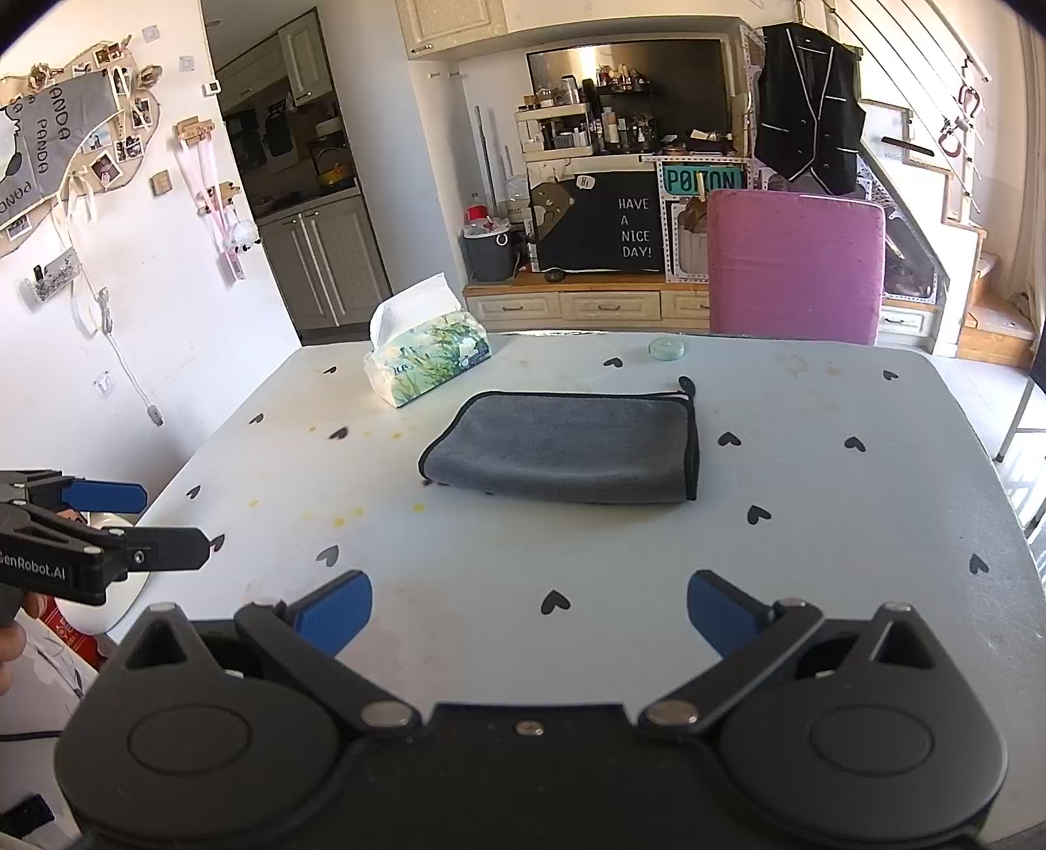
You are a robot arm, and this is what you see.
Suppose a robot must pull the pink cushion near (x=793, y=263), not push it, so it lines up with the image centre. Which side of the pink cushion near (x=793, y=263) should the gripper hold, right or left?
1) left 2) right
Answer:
1)
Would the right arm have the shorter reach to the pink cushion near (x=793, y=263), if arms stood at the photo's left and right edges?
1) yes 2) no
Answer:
1)
